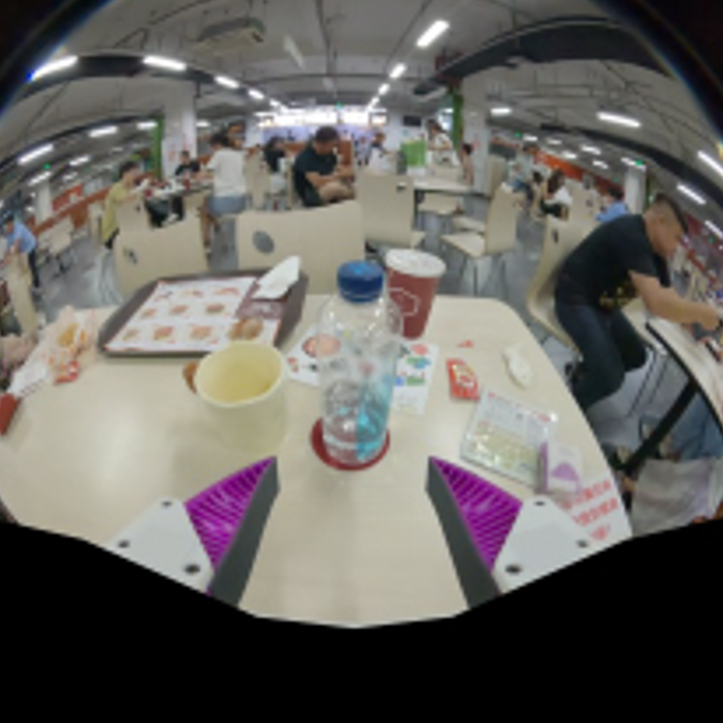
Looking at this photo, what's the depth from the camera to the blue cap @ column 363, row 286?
202 mm

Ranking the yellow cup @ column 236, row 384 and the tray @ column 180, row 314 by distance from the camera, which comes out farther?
the tray

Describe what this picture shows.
A gripper with purple ridged fingers faces a table holding a bottle, cups, a tray and some packets, in a busy indoor dining area with people seated at other tables.

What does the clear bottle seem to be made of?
It seems to be made of transparent plastic.

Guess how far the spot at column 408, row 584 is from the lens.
222 mm

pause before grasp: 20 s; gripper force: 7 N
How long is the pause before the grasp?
The pause before the grasp is 20 s.

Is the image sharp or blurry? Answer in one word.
Blurry

